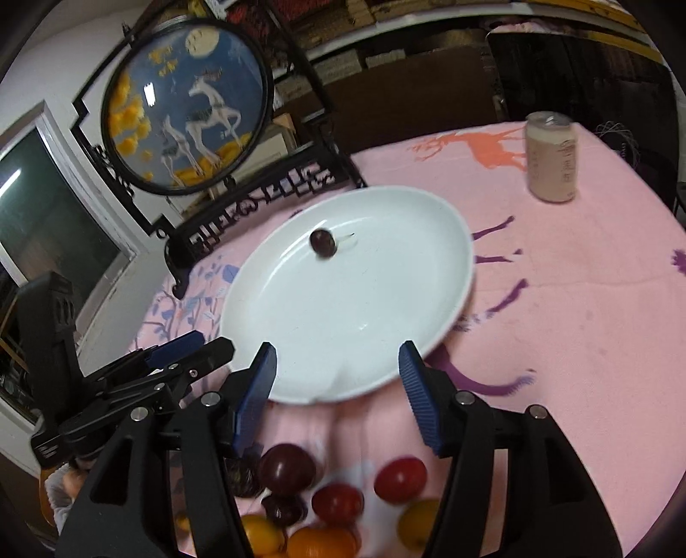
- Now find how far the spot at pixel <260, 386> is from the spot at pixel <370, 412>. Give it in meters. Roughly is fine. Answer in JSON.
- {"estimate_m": 0.11}
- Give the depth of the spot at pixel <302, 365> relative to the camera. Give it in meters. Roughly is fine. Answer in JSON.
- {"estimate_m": 0.22}
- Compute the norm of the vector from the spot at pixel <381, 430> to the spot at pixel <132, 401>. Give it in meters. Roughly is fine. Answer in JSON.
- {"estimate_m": 0.16}
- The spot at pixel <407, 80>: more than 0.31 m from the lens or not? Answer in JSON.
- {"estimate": true}
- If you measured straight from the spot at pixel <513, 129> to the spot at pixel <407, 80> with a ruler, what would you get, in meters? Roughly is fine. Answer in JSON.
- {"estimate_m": 0.63}
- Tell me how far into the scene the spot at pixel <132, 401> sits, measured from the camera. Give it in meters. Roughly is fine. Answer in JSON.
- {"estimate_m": 0.09}
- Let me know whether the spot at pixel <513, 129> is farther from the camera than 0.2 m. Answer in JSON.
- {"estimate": true}
